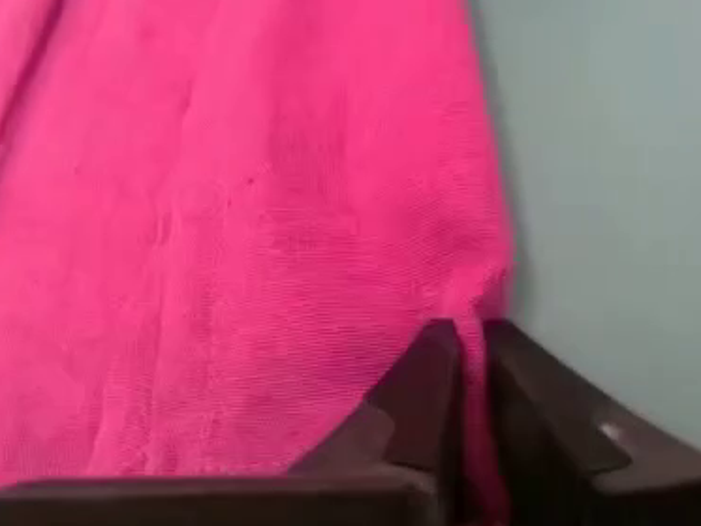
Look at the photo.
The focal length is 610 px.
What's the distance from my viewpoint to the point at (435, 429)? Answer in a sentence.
From the lens, the point at (435, 429) is about 68 millimeters away.
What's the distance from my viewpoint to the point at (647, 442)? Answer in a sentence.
From the lens, the point at (647, 442) is about 62 millimeters away.
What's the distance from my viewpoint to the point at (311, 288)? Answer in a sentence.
From the lens, the point at (311, 288) is about 124 millimeters away.
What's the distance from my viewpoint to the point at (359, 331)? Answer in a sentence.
From the lens, the point at (359, 331) is about 119 millimeters away.
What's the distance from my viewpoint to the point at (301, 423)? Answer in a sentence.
From the lens, the point at (301, 423) is about 118 millimeters away.
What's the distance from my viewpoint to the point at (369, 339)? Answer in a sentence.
From the lens, the point at (369, 339) is about 118 millimeters away.
